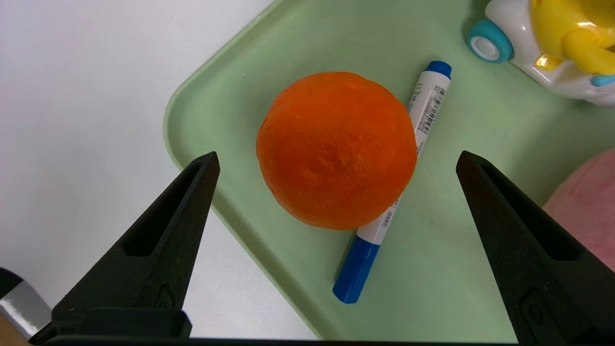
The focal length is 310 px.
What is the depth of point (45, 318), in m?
0.213
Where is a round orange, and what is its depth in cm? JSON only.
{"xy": [336, 149], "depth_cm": 11.6}
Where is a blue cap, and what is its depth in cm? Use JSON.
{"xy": [356, 272], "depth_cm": 18.0}
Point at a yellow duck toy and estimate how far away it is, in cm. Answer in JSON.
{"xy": [552, 48], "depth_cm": 14.2}
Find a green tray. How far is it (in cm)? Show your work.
Pixel: (456, 288)
Opposite edges: (280, 292), (479, 59)
Apparent size = √((479 - 280)² + (292 - 59)²) = 306 px
Physical size ≈ 18.3 cm
Distance = focal length · physical size / apparent size = 310 · 18.3 / 306 = 18.5 cm
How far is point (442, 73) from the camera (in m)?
0.170
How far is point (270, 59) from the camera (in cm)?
18.8
